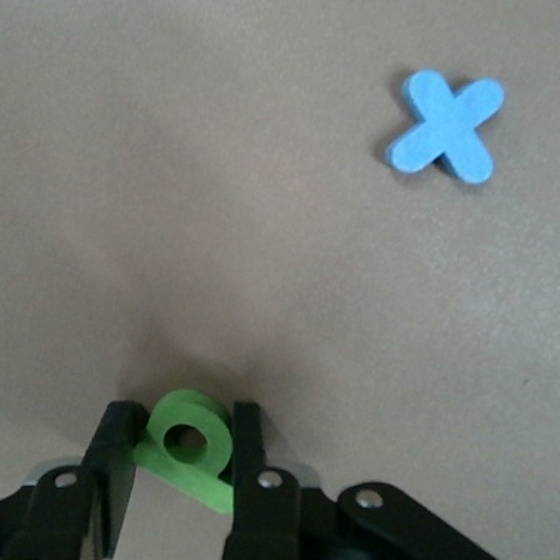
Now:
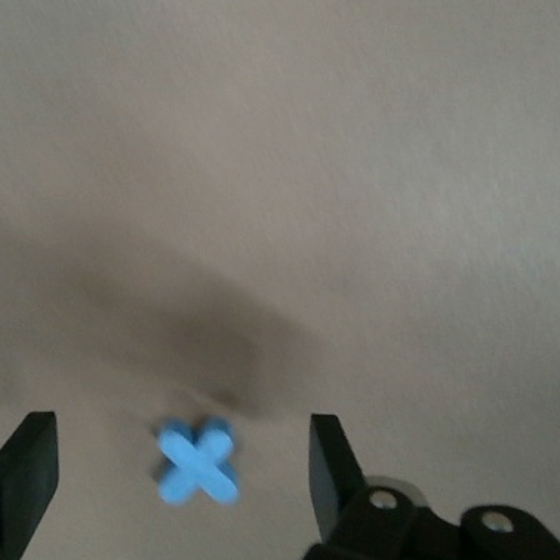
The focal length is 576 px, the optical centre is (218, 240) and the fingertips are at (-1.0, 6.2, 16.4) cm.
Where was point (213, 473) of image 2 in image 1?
[467, 135]
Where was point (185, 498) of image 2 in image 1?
[422, 163]
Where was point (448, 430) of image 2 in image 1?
out of view
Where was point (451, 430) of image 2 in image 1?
out of view
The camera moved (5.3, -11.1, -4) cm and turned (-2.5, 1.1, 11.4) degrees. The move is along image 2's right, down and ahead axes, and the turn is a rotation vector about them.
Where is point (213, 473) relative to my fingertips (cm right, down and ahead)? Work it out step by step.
Match in image 1: (467, 135)
Lens distortion: small
Corrected for the turn = (467, 135) rotated by (2.5, -1.1, -11.4) degrees = (429, 63)
Shift in y = 63 - 473 = -410 px
Pixels from centre = 63 - 240 = -177 px
Depth = (focal length * move down - pixels from centre * move ahead) / shift = (576 * (-11.1) - (-177) * (-4)) / (-410) = (-6393.6 - 708) / (-410) = -7101.6 / (-410) = 17.3 cm
Right of the camera = (x - centre x) * depth / focal length = (213 - 218) * 17.3 / 576 = -0.2 cm
Down from the camera = (y - centre y) * depth / focal length = (473 - 240) * 17.3 / 576 = 7.0 cm
From the fingertips = (right, down, depth) - fingertips = (-0.2, 7.0, 17.3) - (-1.0, 6.2, 16.4) = (0.8, 0.8, 0.9) cm
Between the fingers? maybe
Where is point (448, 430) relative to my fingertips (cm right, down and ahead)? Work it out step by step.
Match in image 1: out of view, so can't triangulate
Depth by eye ≈ 17.9 cm
Right of the camera = (x - centre x) * depth / focal length = (448 - 218) * 17.9 / 576 = 7.1 cm
Down from the camera = (y - centre y) * depth / focal length = (430 - 240) * 17.9 / 576 = 5.9 cm
From the fingertips = (right, down, depth) - fingertips = (7.1, 5.9, 17.9) - (-1.0, 6.2, 16.4) = (8.1, -0.3, 1.5) cm
Between the fingers? no
